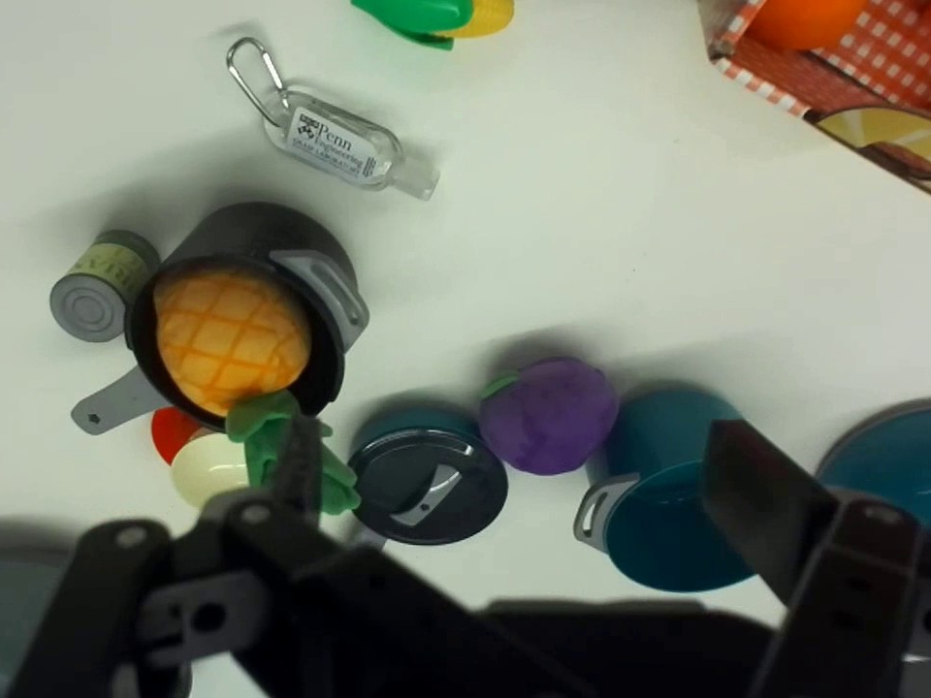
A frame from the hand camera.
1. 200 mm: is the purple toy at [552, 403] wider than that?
no
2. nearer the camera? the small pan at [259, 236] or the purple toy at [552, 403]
It looks like the small pan is nearer.
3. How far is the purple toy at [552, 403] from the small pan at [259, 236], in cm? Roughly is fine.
20 cm
